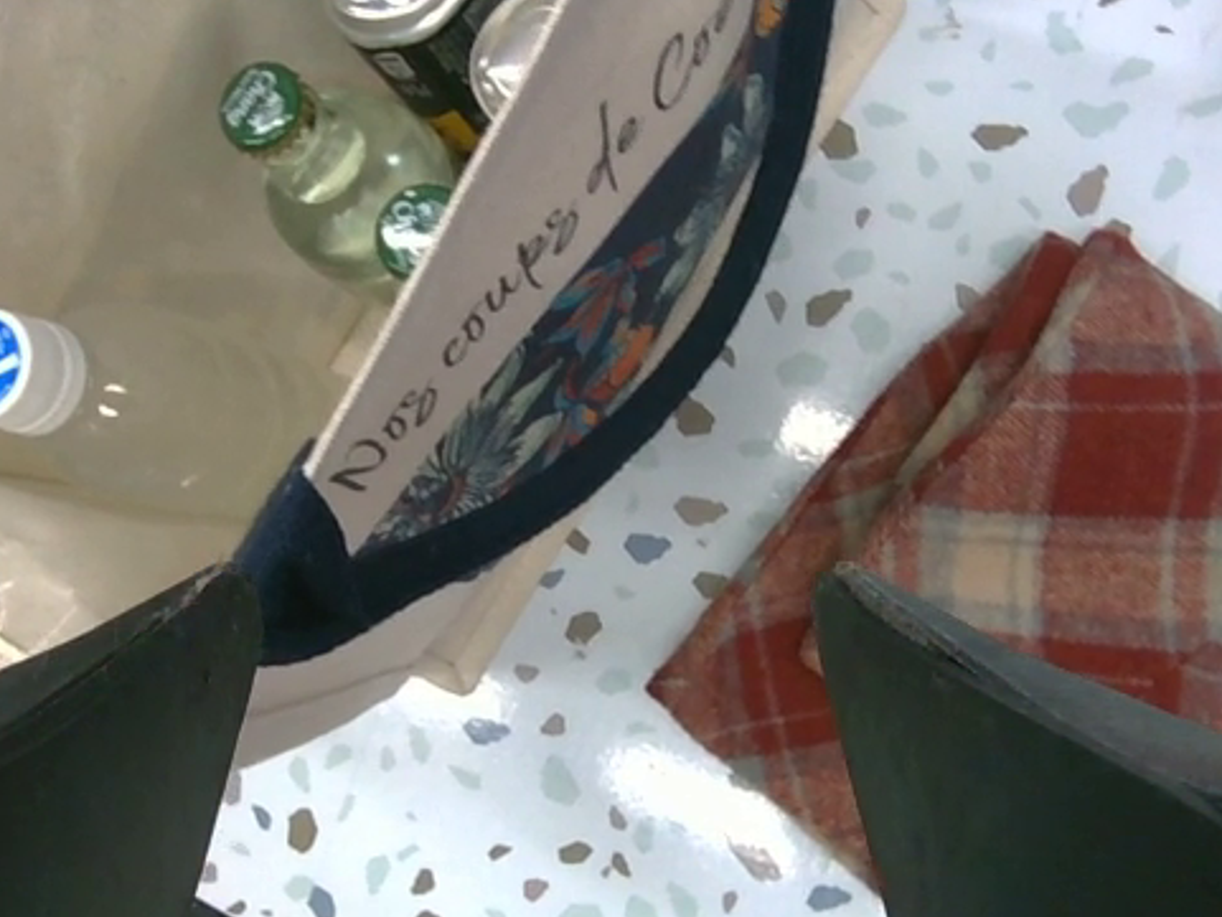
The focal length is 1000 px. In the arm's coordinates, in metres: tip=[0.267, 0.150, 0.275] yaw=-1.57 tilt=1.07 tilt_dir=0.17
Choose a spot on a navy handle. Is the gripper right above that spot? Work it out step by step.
Navy handle: pixel (326, 595)
Where the gripper would land: (721, 614)
Offset right in the image: about -0.047 m
Offset up in the image: about -0.001 m
Image right, in the arm's axes = (cos(yaw), sin(yaw)) = (cos(-1.57), sin(-1.57)) = (0.001, -1.000)
Image up, in the arm's axes = (-sin(yaw), cos(yaw)) = (1.000, 0.001)
Move = offset right * image right + offset up * image up = -0.047 * (0.001, -1.000) + (-0.001) * (1.000, 0.001) = (-0.001, 0.047) m
Goal = tip + move = (0.267, 0.150) + (-0.001, 0.047) = (0.266, 0.197) m
Length of the move = sqrt((-0.001)^2 + 0.047^2) = 0.047 m
Lined up (within 0.02 m)? 0.047 >= 0.02, so no
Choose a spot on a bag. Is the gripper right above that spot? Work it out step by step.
Bag: pixel (54, 3)
Where the gripper would land: (721, 614)
Offset right in the image: about -0.156 m
Offset up in the image: about 0.162 m
Image right, in the arm's axes = (cos(yaw), sin(yaw)) = (cos(-1.57), sin(-1.57)) = (0.001, -1.000)
Image up, in the arm's axes = (-sin(yaw), cos(yaw)) = (1.000, 0.001)
Move = offset right * image right + offset up * image up = -0.156 * (0.001, -1.000) + 0.162 * (1.000, 0.001) = (0.162, 0.156) m
Goal = tip + move = (0.267, 0.150) + (0.162, 0.156) = (0.429, 0.306) m
Length of the move = sqrt(0.162^2 + 0.156^2) = 0.225 m
Lined up (within 0.02 m)? 0.225 >= 0.02, so no
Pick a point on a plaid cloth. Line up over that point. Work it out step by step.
Plaid cloth: pixel (1093, 473)
Where the gripper would land: (721, 614)
Offset right in the image: about 0.126 m
Offset up in the image: about 0.045 m
Image right, in the arm's axes = (cos(yaw), sin(yaw)) = (cos(-1.57), sin(-1.57)) = (0.001, -1.000)
Image up, in the arm's axes = (-sin(yaw), cos(yaw)) = (1.000, 0.001)
Move = offset right * image right + offset up * image up = 0.126 * (0.001, -1.000) + 0.045 * (1.000, 0.001) = (0.045, -0.126) m
Goal = tip + move = (0.267, 0.150) + (0.045, -0.126) = (0.312, 0.024) m
Length of the move = sqrt(0.045^2 + (-0.126)^2) = 0.134 m
Lined up to begin with (within 0.02 m)? 0.134 >= 0.02, so no
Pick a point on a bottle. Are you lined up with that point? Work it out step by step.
Bottle: pixel (336, 151)
Where the gripper would land: (721, 614)
Offset right in the image: about -0.097 m
Offset up in the image: about 0.137 m
Image right, in the arm's axes = (cos(yaw), sin(yaw)) = (cos(-1.57), sin(-1.57)) = (0.001, -1.000)
Image up, in the arm's axes = (-sin(yaw), cos(yaw)) = (1.000, 0.001)
Move = offset right * image right + offset up * image up = -0.097 * (0.001, -1.000) + 0.137 * (1.000, 0.001) = (0.137, 0.097) m
Goal = tip + move = (0.267, 0.150) + (0.137, 0.097) = (0.404, 0.247) m
Length of the move = sqrt(0.137^2 + 0.097^2) = 0.168 m
Lined up (within 0.02 m)? 0.168 >= 0.02, so no
